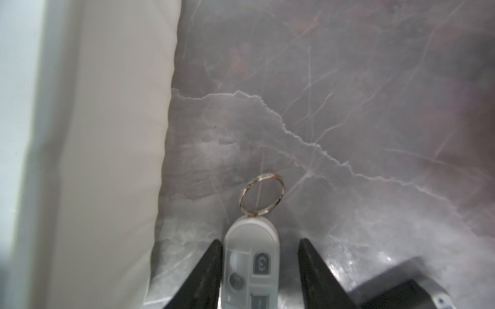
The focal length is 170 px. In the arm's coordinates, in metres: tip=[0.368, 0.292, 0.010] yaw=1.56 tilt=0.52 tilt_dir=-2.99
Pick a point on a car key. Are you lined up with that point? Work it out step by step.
Car key: at (251, 267)
Where the gripper would land: (254, 249)
Error right in the image ≈ 0.000 m
Error up in the image ≈ 0.000 m
Image right, in the arm's axes = (cos(yaw), sin(yaw)) = (cos(1.56), sin(1.56)) = (0.011, 1.000)
Image up, in the arm's axes = (-sin(yaw), cos(yaw)) = (-1.000, 0.011)
Move = error right · image right + error up · image up = 0.000 · (0.011, 1.000) + 0.000 · (-1.000, 0.011) = (0.000, 0.000) m
New position = tip + move = (0.368, 0.292) + (0.000, 0.000) = (0.368, 0.292) m
Length of the move = √(0.000² + 0.000²) = 0.000 m
Lined up (within 0.02 m)? 0.000 < 0.02, so yes
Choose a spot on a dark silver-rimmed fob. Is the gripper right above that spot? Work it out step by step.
Dark silver-rimmed fob: at (402, 293)
Where the gripper would land: (254, 249)
Error right in the image ≈ 0.072 m
Error up in the image ≈ -0.014 m
Image right, in the arm's axes = (cos(yaw), sin(yaw)) = (cos(1.56), sin(1.56)) = (0.011, 1.000)
Image up, in the arm's axes = (-sin(yaw), cos(yaw)) = (-1.000, 0.011)
Move = error right · image right + error up · image up = 0.072 · (0.011, 1.000) + (-0.014) · (-1.000, 0.011) = (0.015, 0.072) m
New position = tip + move = (0.368, 0.292) + (0.015, 0.072) = (0.383, 0.364) m
Length of the move = √(0.015² + 0.072²) = 0.074 m
Lined up (within 0.02 m)? 0.074 ≥ 0.02, so no
